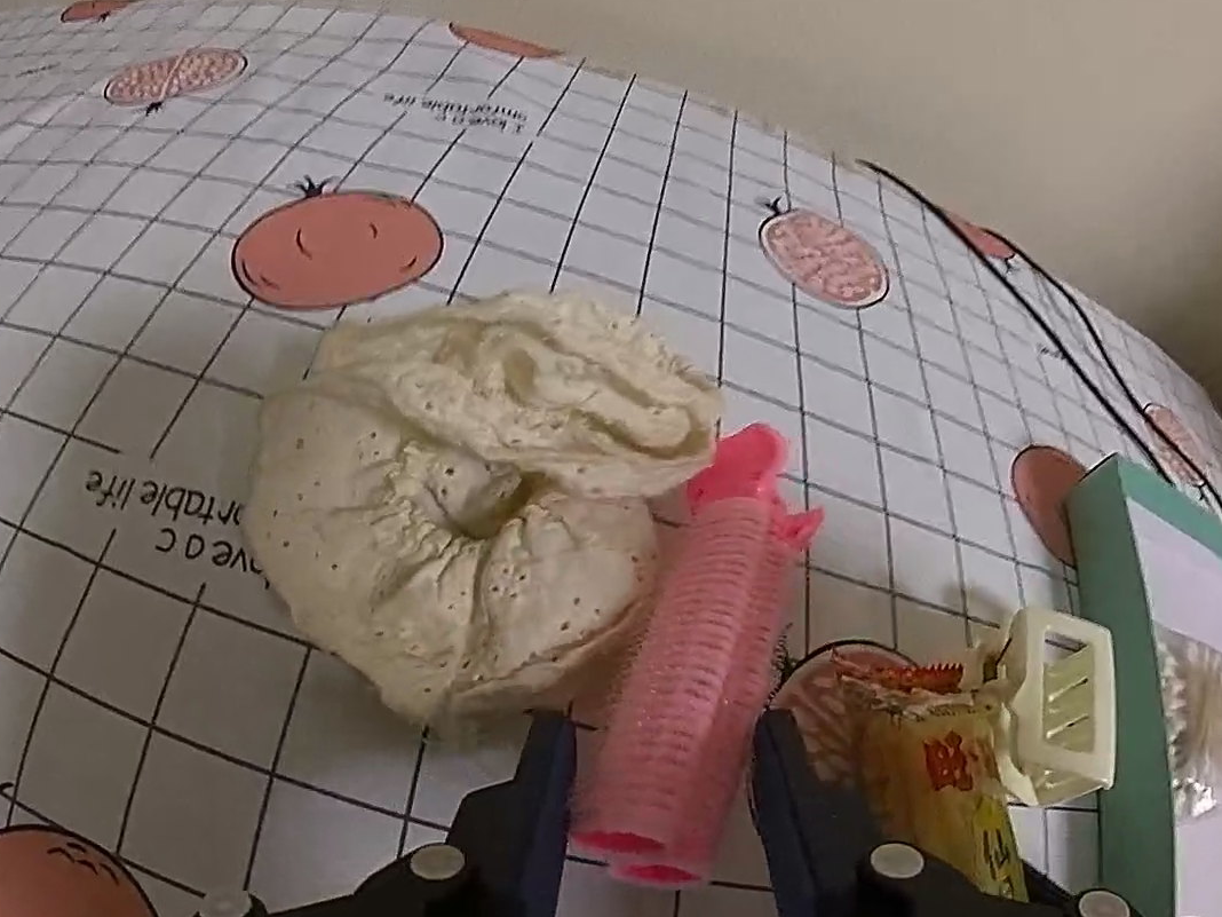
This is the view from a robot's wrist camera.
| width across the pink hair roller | 0.026 meters |
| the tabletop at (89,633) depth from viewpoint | 0.117 meters |
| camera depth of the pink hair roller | 0.124 meters |
